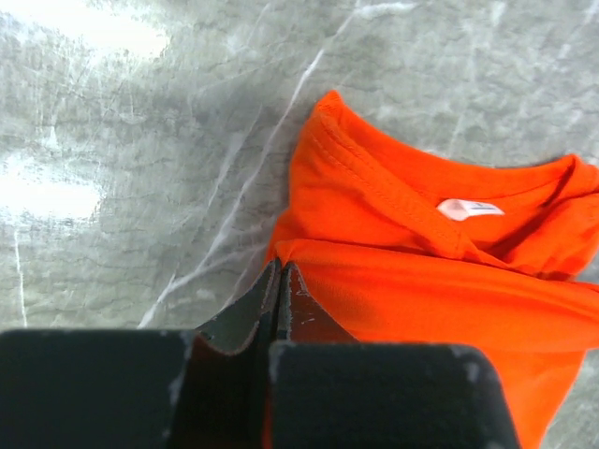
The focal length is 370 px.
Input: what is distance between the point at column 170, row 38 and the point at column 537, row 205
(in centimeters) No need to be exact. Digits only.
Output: 22
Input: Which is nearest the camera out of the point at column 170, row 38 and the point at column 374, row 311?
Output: point at column 170, row 38
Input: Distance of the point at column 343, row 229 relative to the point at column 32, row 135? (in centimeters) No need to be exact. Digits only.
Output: 13
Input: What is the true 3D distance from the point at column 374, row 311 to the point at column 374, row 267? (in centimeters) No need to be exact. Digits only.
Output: 3
